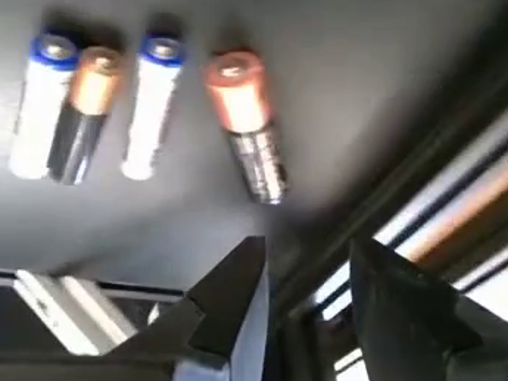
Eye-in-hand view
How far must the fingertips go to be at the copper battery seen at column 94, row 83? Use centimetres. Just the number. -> 6.1
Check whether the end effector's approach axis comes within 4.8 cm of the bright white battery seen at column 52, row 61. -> No.
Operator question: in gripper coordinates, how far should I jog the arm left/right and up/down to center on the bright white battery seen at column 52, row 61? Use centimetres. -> left: 5.4, then up: 4.3
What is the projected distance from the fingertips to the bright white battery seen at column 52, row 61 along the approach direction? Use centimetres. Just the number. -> 0.8
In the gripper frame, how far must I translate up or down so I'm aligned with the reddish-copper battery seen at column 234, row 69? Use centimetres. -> up: 3.9
